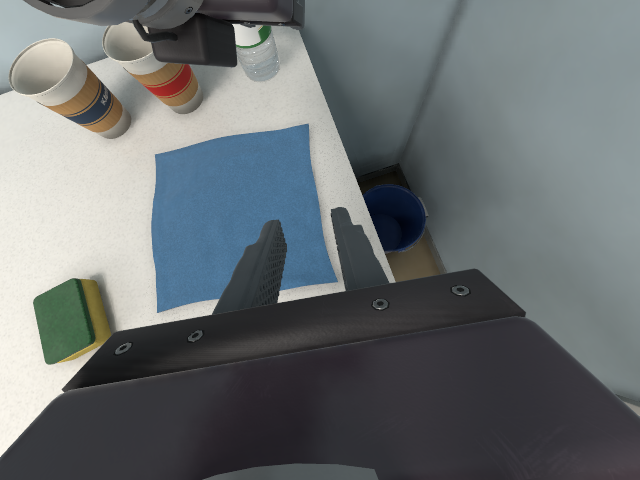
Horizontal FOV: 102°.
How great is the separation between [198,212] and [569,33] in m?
0.645

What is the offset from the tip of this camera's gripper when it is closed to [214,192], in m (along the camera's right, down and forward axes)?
(-0.151, -0.064, 0.208)

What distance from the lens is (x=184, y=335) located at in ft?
0.235

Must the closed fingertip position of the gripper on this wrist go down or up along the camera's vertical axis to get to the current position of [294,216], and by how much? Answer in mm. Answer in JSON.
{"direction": "up", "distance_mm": 26}

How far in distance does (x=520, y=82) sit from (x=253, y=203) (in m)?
0.581

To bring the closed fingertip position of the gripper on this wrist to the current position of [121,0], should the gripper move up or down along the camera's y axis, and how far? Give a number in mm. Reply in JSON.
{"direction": "up", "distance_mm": 69}

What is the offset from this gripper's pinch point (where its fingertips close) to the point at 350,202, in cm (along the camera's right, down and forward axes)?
(5.2, -4.6, 18.6)

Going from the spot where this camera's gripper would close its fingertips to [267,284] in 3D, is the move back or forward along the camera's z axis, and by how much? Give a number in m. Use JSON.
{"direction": "back", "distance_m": 0.065}

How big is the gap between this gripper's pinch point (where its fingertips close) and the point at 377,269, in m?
0.092

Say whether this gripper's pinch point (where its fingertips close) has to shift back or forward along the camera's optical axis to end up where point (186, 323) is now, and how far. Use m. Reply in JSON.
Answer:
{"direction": "back", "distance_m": 0.109}

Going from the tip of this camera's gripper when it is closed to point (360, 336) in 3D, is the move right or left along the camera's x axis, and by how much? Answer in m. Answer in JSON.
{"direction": "right", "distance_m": 0.018}

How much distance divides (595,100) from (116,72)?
0.808 m

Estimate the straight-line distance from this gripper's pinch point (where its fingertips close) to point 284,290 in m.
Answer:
0.187

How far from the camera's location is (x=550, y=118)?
48.5 cm

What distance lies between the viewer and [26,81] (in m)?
0.353

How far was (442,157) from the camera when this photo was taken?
89.0 cm

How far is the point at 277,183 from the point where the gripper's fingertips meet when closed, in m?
0.222

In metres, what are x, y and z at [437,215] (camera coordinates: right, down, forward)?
(0.483, -0.101, 1.067)

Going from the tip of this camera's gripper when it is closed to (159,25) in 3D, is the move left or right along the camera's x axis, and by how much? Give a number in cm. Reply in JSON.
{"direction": "left", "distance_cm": 6.2}

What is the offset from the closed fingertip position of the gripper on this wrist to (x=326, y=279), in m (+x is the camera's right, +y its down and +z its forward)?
(0.017, 0.060, 0.161)
